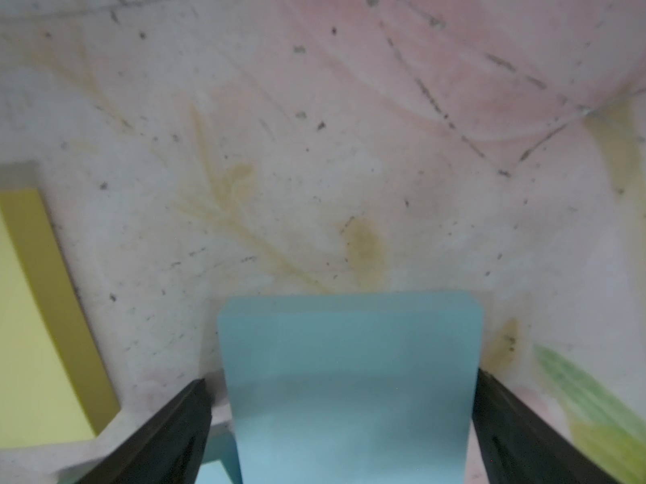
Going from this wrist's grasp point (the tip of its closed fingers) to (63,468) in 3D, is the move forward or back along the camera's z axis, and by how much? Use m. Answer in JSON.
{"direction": "forward", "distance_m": 0.019}

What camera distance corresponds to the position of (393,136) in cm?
7.4

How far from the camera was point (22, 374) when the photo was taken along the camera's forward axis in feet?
0.29

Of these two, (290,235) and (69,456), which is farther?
(69,456)

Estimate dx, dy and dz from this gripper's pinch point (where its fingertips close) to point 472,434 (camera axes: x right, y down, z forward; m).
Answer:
(0.051, 0.019, 0.005)

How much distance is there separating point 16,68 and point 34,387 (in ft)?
0.28

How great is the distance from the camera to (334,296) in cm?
8.7

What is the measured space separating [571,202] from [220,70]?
10.5 centimetres

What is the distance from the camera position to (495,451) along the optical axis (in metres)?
0.08

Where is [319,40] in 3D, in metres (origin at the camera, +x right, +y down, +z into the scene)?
(-0.001, -0.048, 0.069)

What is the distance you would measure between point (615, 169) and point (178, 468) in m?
0.15

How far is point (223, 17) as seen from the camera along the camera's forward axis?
0.07 m

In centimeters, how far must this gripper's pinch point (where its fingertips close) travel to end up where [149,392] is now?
6.9

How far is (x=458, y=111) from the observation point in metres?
0.07

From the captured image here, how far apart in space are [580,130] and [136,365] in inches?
6.12

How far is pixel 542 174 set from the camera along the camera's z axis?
7.4 cm

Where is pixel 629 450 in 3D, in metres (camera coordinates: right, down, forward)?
(0.118, 0.075, 0.099)

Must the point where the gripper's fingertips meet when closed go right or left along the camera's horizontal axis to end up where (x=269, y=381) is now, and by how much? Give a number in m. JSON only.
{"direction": "left", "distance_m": 0.022}

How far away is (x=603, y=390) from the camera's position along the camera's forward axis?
0.303ft

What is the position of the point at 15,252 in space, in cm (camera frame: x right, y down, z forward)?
(-8.3, 0.3, 7.8)

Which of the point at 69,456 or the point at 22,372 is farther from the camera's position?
the point at 69,456

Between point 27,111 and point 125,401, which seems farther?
point 125,401

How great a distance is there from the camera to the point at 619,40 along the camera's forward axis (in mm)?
65

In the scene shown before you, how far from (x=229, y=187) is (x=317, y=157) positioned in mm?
27

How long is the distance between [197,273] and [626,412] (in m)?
0.16
